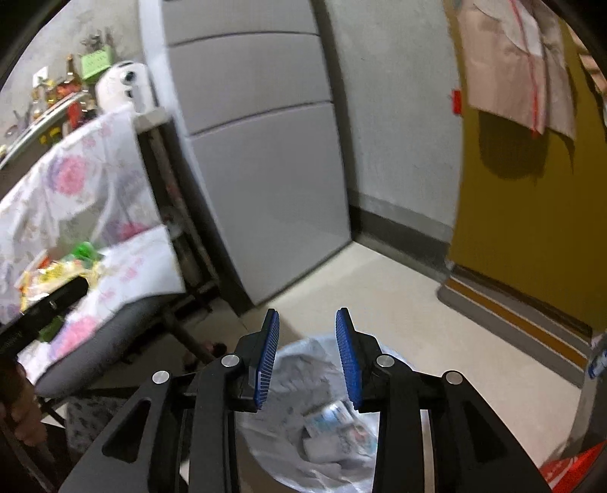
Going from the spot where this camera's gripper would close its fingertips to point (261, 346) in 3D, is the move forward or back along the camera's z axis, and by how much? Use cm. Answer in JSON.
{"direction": "back", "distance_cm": 4.1}

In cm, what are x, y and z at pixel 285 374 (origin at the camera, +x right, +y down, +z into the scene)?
(-3.5, 20.3, 37.2)

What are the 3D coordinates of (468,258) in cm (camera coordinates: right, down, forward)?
(53.1, -0.1, 63.1)

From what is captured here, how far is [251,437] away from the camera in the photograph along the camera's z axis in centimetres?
26.7

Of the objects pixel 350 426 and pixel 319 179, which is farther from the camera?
pixel 319 179

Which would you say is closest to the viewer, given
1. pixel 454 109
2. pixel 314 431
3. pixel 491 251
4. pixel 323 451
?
pixel 323 451

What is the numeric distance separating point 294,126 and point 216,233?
398mm

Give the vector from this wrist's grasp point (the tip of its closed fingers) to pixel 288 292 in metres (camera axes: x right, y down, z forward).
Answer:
(-0.064, 0.090, 0.742)

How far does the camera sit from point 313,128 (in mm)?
677

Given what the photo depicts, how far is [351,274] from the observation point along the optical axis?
34.88 inches

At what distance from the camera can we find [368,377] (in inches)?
2.83

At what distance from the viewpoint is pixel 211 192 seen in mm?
560

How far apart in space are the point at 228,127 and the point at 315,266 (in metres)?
0.618

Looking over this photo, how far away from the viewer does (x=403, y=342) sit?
61.5cm

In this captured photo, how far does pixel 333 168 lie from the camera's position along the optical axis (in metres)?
0.800

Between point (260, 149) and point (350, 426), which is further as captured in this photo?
point (260, 149)

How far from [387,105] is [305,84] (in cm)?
27.7

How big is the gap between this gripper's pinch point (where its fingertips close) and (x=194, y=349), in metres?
0.241

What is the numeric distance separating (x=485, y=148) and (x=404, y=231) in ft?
1.611

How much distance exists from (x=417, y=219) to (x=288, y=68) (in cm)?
67.9

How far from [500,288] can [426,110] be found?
0.644 metres

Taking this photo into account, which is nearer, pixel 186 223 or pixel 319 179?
pixel 186 223

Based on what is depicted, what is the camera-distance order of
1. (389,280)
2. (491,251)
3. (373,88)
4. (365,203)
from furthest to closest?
(365,203) → (389,280) → (373,88) → (491,251)

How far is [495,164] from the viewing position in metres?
0.412

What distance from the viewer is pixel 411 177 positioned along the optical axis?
721 millimetres

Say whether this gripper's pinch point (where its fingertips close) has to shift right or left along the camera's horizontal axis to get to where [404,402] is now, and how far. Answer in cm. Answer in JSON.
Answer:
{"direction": "right", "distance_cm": 2.8}

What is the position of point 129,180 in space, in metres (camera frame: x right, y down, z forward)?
(-0.423, -0.187, 0.420)
